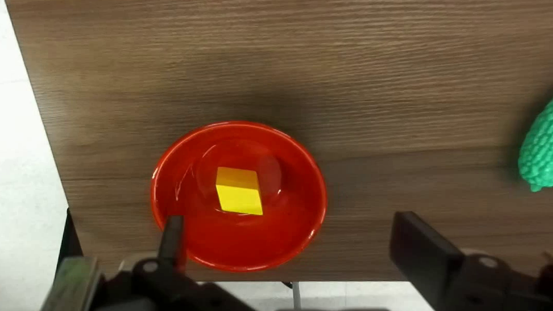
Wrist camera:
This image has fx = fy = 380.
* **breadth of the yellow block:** 0.039 m
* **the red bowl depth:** 0.372 m
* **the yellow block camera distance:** 0.345 m
